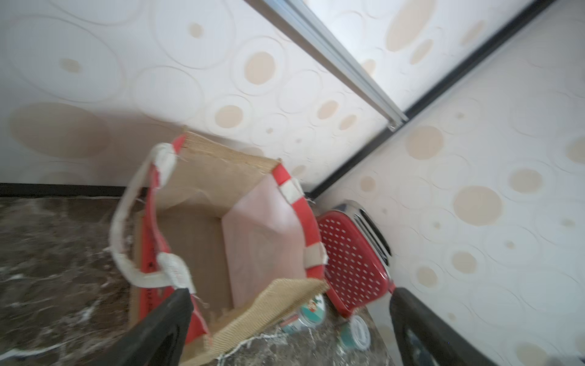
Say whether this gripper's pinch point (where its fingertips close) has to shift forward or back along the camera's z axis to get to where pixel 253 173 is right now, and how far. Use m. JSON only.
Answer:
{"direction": "forward", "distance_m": 0.290}

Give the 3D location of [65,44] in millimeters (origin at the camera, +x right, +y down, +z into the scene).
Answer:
(-262, -151, 237)

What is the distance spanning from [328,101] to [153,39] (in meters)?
0.36

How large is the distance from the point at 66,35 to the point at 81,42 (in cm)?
1.2

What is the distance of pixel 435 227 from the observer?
0.64 m

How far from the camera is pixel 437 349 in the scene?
6.6 centimetres

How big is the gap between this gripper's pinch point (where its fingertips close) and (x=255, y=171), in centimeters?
30.5

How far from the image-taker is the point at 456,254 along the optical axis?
1.986ft

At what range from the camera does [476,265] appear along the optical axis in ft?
1.89

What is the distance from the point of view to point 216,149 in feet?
1.01

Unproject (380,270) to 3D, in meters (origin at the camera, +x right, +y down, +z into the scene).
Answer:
(0.228, 0.209, 0.516)

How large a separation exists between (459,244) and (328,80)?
585mm

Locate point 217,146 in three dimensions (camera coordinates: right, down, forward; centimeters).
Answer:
(-10.8, -5.0, 30.1)

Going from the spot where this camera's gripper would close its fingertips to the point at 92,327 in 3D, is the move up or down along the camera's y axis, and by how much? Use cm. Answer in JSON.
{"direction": "down", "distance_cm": 13.9}

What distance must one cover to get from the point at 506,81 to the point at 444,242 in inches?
17.62

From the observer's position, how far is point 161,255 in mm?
177

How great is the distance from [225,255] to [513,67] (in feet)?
2.86

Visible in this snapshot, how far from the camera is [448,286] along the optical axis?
2.020ft

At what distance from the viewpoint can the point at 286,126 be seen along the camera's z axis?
20.41 inches

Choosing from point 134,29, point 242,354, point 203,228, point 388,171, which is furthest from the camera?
point 388,171

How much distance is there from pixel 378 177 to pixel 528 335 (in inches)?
20.73

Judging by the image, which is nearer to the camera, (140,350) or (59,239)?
(140,350)

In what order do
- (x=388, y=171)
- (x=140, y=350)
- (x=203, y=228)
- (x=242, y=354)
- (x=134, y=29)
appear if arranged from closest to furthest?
(x=140, y=350) → (x=134, y=29) → (x=242, y=354) → (x=203, y=228) → (x=388, y=171)

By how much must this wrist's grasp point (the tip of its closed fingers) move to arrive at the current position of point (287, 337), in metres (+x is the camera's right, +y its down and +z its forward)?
(-0.006, 0.276, 0.364)

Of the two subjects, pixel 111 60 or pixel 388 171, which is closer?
pixel 111 60

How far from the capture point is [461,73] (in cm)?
59.5
